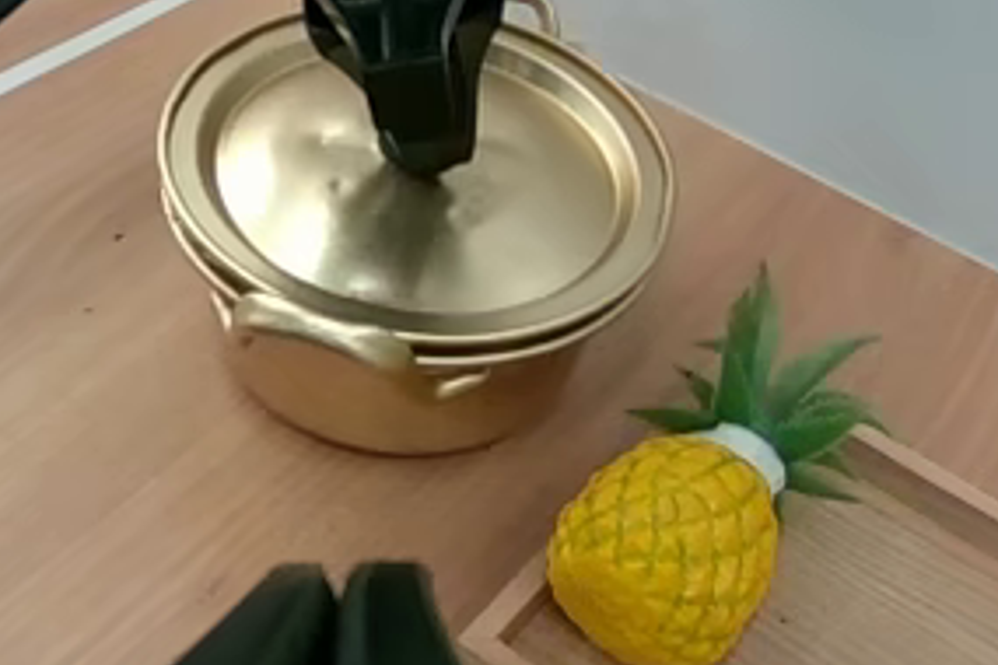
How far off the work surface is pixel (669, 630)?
4.9cm.
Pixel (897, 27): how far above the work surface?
8.4cm.
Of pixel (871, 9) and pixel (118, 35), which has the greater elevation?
Pixel (871, 9).
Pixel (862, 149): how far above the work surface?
2.3cm.
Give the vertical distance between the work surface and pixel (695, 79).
1.8cm.
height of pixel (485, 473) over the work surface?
0.0cm.
